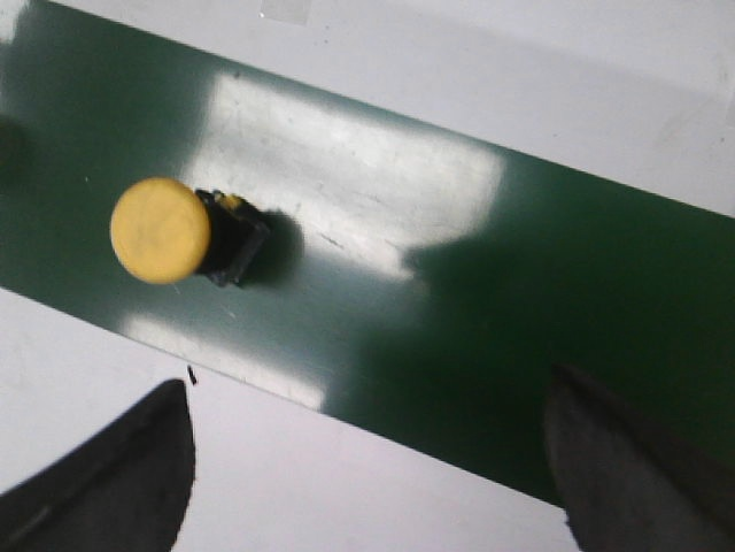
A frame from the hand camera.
From the current fingertip position, the yellow button is reached by moving 7.8 cm left, 1.2 cm up and 9.9 cm forward.
